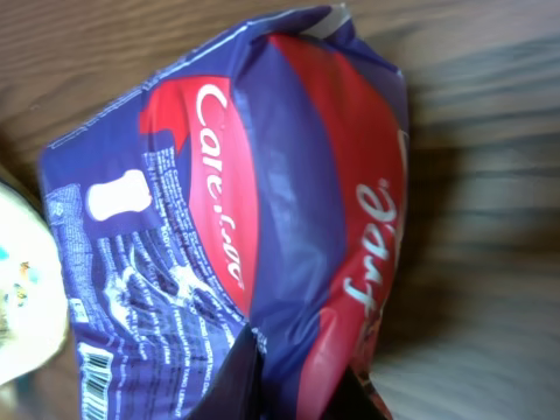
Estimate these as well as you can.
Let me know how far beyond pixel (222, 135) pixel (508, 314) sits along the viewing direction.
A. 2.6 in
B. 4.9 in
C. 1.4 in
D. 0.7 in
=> C
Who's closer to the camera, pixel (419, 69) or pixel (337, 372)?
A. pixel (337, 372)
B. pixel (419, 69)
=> A
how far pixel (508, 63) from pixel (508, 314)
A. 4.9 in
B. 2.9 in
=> B
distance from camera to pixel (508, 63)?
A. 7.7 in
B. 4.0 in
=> B
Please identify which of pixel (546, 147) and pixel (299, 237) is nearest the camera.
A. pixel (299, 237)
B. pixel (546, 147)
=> A
